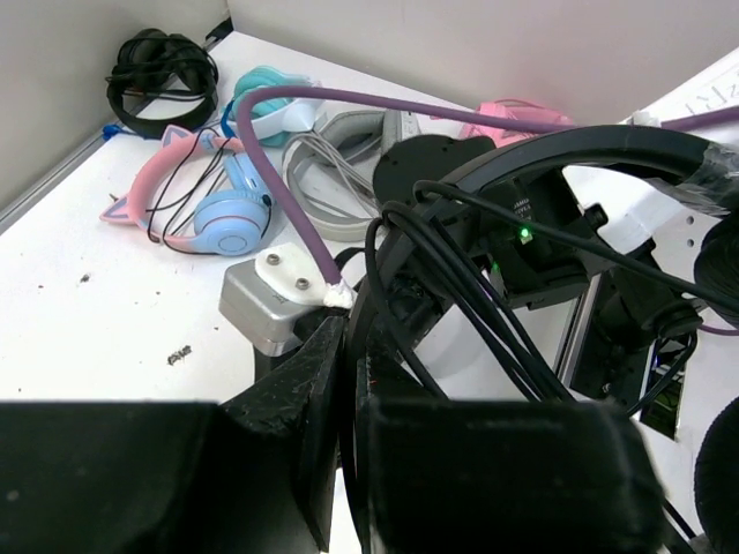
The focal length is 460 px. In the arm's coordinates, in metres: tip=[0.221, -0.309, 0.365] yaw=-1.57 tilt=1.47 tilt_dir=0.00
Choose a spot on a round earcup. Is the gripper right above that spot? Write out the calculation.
Round earcup: at (232, 218)
Going straight down, the gripper lands at: (352, 495)
Gap right in the image ~ -0.147 m
Gap up in the image ~ 0.276 m
Image right, in the arm's axes = (cos(yaw), sin(yaw)) = (cos(-1.57), sin(-1.57)) = (0.001, -1.000)
Image up, in the arm's axes = (-sin(yaw), cos(yaw)) = (1.000, 0.001)
Move = gap right * image right + gap up * image up = -0.147 * (0.001, -1.000) + 0.276 * (1.000, 0.001) = (0.276, 0.147) m
Target = tip + move = (0.221, -0.309) + (0.276, 0.147) = (0.497, -0.162) m
Distance to move = sqrt(0.276**2 + 0.147**2) = 0.313 m
Lined up (within 0.02 m)? 0.313 >= 0.02, so no
